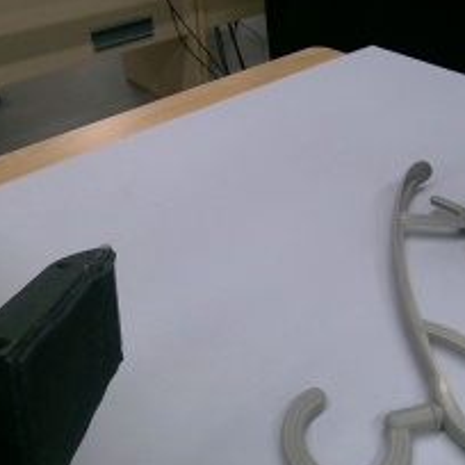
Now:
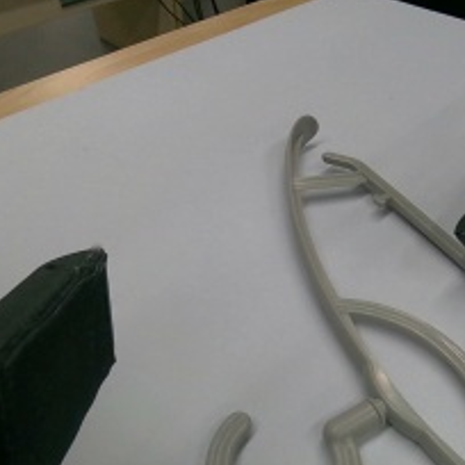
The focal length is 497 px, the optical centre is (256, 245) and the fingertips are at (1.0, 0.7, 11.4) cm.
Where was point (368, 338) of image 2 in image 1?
[439, 356]
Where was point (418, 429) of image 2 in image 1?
out of view
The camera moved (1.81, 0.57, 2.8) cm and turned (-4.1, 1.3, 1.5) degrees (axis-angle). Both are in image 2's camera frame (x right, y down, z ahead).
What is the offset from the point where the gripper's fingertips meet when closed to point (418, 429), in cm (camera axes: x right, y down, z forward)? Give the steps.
In image 1: out of view, so can't triangulate
Depth ≈ 21.7 cm
Right of the camera = (x − centre x) × depth / focal length = (418 − 256) × 21.7 / 497 = 7.1 cm
Down from the camera = (y − centre y) × depth / focal length = (429 − 245) × 21.7 / 497 = 8.0 cm
Offset = (right, down, depth) − fingertips = (7.1, 8.0, 21.7) − (1.0, 0.7, 11.4) = (6.1, 7.3, 10.3) cm
Would closing now pinch that exact spot? no
